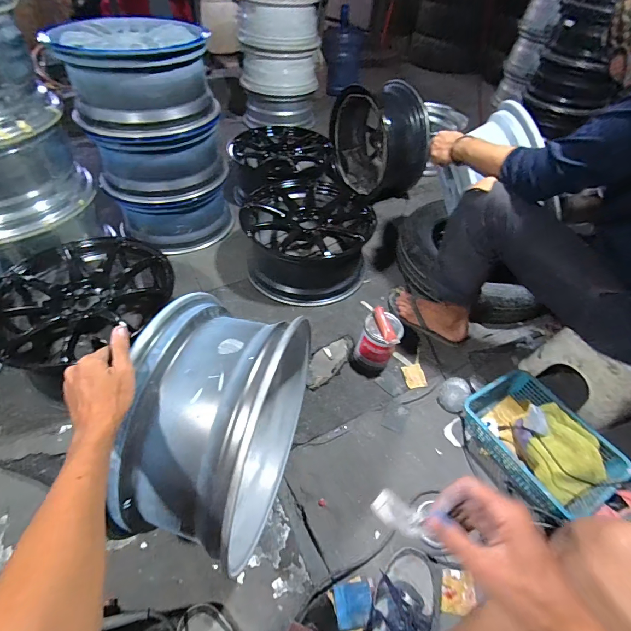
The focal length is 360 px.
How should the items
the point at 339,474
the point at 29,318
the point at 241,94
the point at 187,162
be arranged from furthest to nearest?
the point at 241,94, the point at 187,162, the point at 29,318, the point at 339,474

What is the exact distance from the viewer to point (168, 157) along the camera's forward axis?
3.728 ft

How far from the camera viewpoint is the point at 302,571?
0.685 metres

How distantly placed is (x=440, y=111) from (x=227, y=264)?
1184mm

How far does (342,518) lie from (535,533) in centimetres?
51.9

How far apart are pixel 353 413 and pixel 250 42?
5.792 ft

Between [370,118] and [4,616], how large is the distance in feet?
5.699

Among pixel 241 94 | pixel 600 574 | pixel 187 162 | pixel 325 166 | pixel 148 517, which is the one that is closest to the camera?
pixel 600 574

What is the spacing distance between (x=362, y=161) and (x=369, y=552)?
145.7 cm

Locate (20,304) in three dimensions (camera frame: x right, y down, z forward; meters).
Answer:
(-0.761, -0.027, 0.928)

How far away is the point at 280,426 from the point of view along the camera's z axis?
835 millimetres

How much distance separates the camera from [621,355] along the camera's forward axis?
74.6 centimetres

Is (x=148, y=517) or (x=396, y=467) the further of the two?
(x=396, y=467)

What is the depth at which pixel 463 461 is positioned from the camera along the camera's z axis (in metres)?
0.849

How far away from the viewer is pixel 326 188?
116.4cm

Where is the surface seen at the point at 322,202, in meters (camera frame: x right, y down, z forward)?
(0.025, -0.384, 1.223)

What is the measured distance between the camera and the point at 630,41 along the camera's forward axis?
63.5cm

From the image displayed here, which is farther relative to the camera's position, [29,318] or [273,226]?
[273,226]

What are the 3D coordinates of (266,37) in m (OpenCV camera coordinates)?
(-0.227, -1.291, 1.671)

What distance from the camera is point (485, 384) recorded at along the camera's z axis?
942mm

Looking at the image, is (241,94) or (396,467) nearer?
(396,467)

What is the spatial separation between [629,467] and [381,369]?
1.844 feet

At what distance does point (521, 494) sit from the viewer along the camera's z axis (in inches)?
31.40
